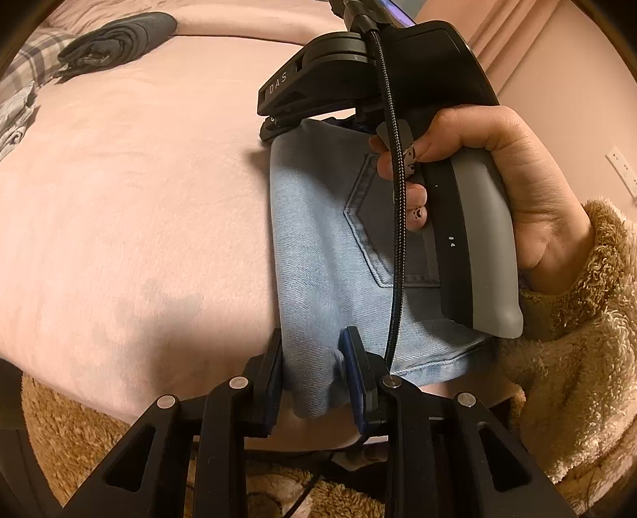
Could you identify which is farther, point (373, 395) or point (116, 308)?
point (116, 308)

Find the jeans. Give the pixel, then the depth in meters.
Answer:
(318, 246), 0.142 meters

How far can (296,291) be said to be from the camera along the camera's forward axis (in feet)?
0.41

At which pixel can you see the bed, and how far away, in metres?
(137, 197), 0.137 metres

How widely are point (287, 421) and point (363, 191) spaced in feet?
0.53

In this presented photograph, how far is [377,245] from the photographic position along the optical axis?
16.7 centimetres

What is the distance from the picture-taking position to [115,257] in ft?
0.38

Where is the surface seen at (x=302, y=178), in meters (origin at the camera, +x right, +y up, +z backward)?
(-0.011, 0.054, -0.160)

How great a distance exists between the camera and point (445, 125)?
88mm

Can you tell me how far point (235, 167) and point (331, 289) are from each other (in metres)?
0.12

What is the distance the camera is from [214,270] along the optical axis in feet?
0.44

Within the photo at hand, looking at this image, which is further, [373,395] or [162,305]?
[162,305]

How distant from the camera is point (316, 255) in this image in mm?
139

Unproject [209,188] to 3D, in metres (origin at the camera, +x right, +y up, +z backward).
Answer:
(-0.077, 0.050, -0.159)

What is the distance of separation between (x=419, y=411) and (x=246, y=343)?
0.305ft

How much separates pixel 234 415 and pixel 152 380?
0.07 meters

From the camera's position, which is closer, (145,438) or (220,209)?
(145,438)

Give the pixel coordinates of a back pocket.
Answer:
(382, 221)

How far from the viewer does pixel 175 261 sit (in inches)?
5.09

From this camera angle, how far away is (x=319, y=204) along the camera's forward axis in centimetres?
16.1
